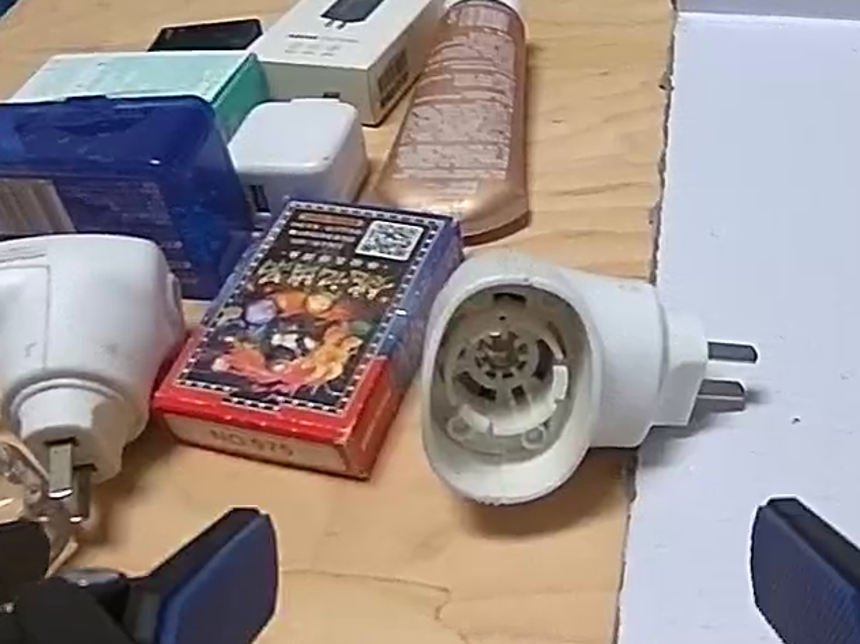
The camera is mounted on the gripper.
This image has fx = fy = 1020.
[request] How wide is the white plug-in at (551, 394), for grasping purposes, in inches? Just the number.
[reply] 1.9
